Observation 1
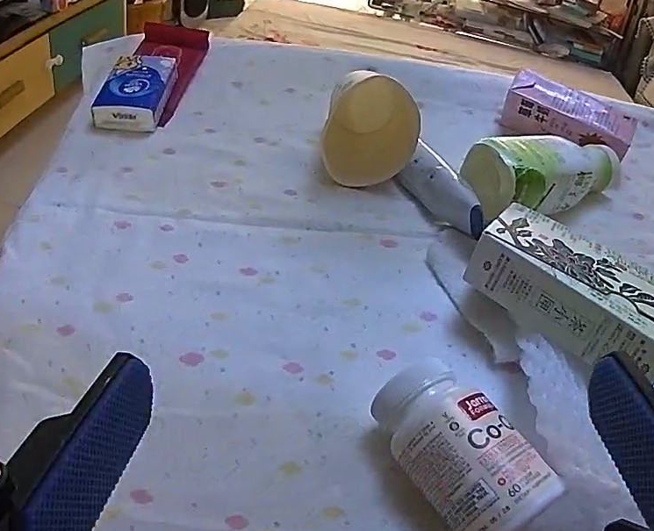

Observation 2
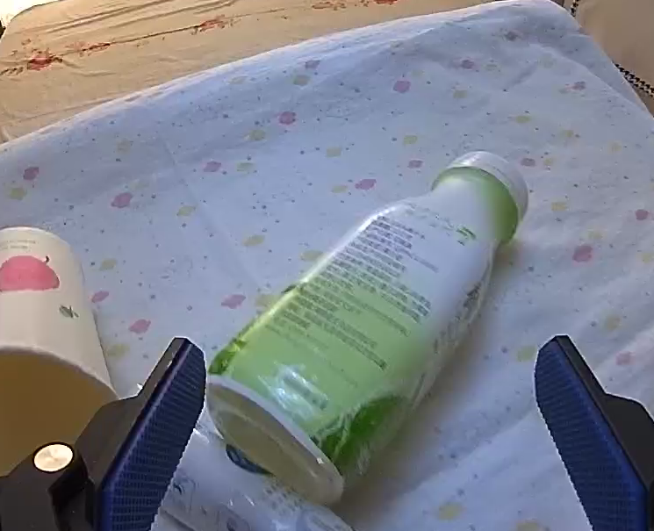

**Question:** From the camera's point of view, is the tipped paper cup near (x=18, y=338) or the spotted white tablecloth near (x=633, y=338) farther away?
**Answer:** the spotted white tablecloth

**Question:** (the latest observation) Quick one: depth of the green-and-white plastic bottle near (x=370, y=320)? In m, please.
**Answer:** approximately 0.15 m

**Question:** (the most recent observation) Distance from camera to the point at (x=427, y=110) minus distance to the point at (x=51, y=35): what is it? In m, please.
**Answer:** approximately -1.39 m

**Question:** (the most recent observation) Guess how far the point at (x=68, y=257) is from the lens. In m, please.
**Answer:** approximately 0.19 m

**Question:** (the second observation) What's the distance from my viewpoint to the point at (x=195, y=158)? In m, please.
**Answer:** approximately 0.27 m

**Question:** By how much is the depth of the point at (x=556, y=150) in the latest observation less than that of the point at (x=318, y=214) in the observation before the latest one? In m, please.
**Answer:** 0.08 m

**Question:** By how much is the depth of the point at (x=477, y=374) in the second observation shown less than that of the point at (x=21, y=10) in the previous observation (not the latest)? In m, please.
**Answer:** 1.28 m

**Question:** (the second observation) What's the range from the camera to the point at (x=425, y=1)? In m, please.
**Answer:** approximately 1.59 m

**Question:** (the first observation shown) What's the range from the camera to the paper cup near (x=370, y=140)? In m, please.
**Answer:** approximately 0.36 m

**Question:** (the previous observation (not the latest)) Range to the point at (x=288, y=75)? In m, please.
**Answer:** approximately 0.48 m

